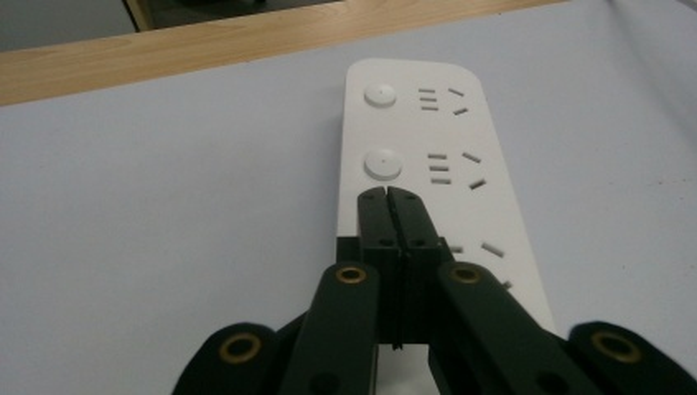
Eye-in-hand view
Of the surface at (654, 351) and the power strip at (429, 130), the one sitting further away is the power strip at (429, 130).
